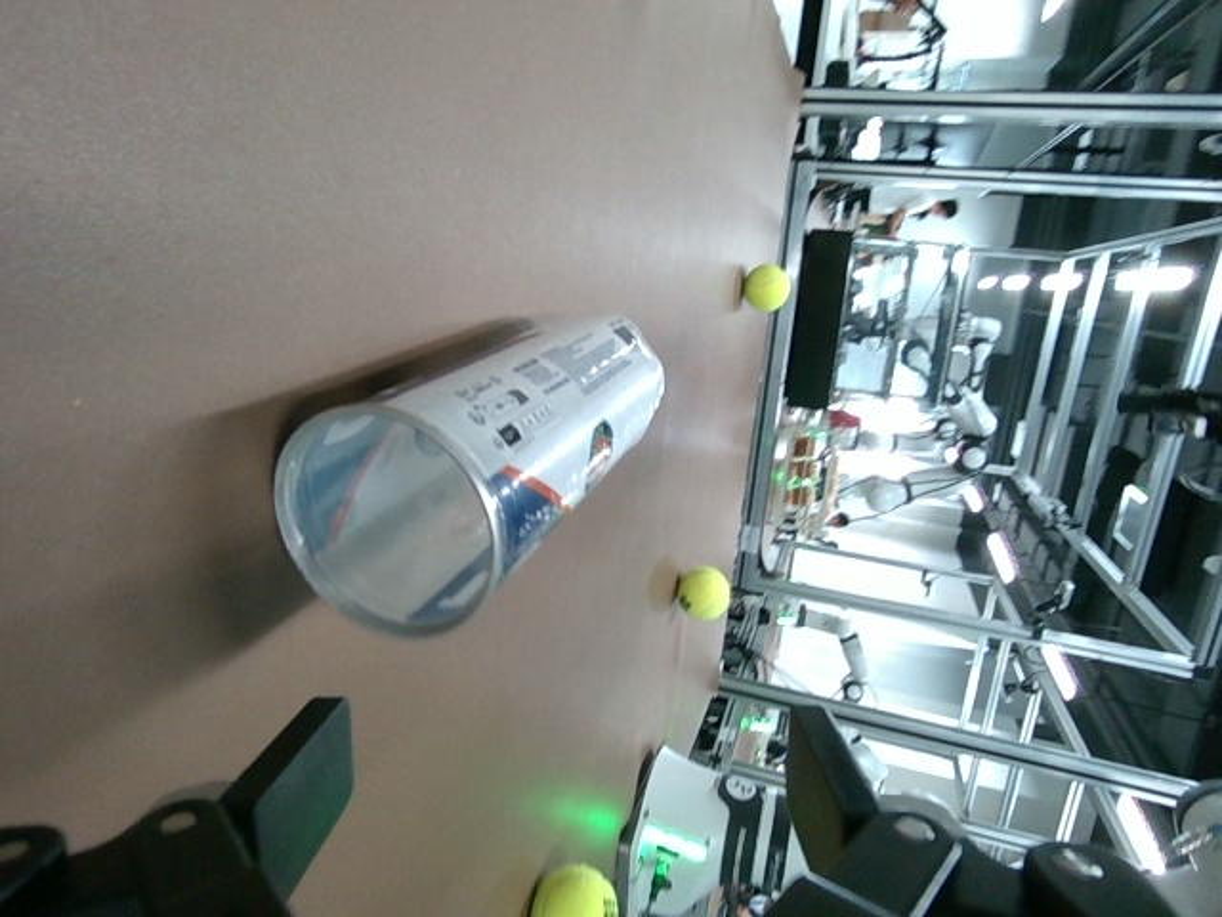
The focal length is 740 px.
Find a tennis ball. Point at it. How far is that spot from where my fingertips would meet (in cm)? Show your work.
Where the fingertips would meet: at (570, 746), depth ≈ 16.4 cm
Tennis ball: at (575, 889), depth ≈ 54.6 cm
Ahead = object depth - fingertip depth = 54.6 - 16.4 = 38.2 cm
Right of the fingertips ≈ -2.0 cm
Down from the fingertips ≈ 25.2 cm
Total distance = √(ahead² + right² + down²) = √(38.2² + (-2.0)² + 25.2²) = 45.8 cm
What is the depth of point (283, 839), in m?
0.12
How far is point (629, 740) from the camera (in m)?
0.81
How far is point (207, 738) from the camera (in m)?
0.22
